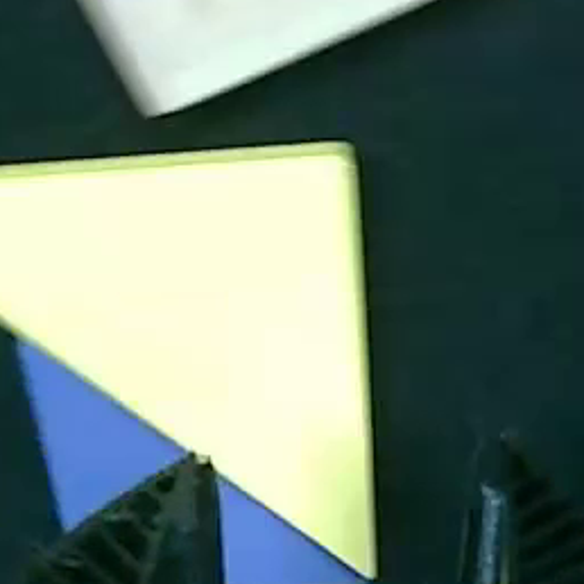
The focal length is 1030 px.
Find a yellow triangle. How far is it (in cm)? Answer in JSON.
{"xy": [193, 279], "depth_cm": 14.5}
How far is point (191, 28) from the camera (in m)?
0.13
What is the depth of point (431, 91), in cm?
13.9
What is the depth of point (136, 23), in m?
0.13
